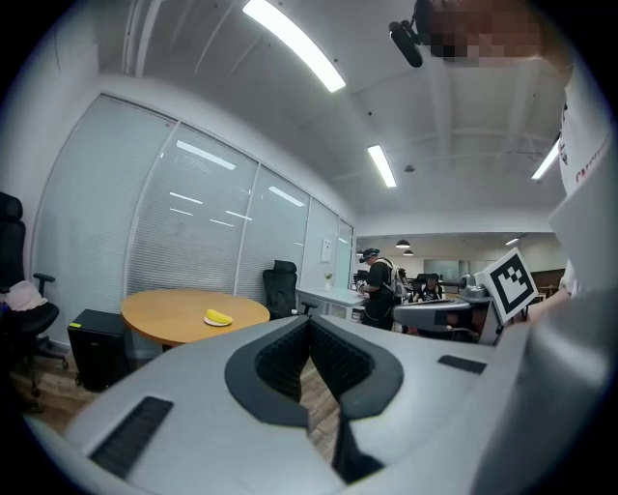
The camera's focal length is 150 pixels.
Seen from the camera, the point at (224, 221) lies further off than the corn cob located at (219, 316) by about 0.76 m.
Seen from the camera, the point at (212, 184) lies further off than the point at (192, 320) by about 0.70 m.
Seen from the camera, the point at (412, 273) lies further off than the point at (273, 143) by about 3.56 m.
